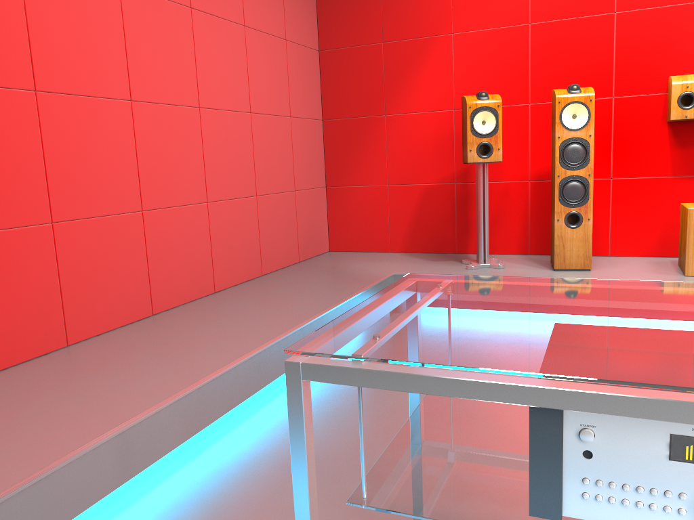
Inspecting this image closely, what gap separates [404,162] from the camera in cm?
432

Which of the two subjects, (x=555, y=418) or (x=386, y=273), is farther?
(x=386, y=273)

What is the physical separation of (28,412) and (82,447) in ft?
1.18

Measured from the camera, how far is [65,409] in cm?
177

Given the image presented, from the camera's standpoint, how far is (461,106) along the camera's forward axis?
12.2ft

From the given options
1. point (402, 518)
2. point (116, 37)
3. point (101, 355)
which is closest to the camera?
point (402, 518)

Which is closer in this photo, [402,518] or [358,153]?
[402,518]

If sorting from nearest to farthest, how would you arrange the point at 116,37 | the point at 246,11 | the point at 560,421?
the point at 560,421 < the point at 116,37 < the point at 246,11

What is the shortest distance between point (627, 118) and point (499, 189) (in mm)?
884

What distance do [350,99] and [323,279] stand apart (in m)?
1.55

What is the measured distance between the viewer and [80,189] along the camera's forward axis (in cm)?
246

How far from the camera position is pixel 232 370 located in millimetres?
2092

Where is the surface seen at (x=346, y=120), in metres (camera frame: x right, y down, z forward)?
(0.00, -1.03, 4.44)

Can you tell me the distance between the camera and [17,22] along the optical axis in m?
2.19

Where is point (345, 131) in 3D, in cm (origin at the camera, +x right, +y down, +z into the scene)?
(-1, -96, 446)

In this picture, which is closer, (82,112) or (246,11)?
(82,112)

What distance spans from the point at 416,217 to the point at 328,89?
115cm

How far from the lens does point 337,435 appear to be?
2079 millimetres

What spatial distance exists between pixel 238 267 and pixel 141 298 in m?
0.81

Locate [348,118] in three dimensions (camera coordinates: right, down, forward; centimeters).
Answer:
(1, -105, 444)

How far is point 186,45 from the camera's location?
10.0 ft

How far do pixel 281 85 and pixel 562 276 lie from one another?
2.13 m

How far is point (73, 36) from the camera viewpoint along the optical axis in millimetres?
2416
